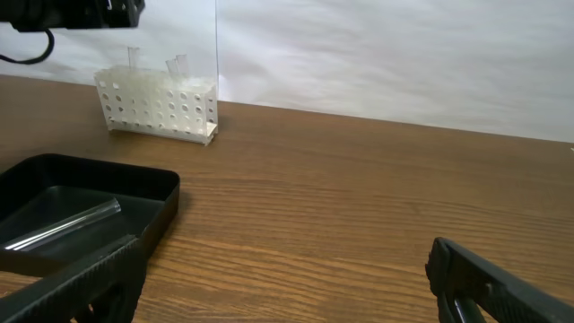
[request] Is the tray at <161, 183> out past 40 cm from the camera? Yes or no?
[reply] No.
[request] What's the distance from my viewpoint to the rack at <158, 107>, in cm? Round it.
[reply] 47
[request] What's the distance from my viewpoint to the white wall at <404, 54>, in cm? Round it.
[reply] 56
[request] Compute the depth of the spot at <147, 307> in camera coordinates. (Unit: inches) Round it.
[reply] 10
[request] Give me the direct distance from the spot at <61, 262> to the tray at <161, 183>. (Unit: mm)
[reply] 123
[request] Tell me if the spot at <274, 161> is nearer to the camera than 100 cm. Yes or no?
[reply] Yes.
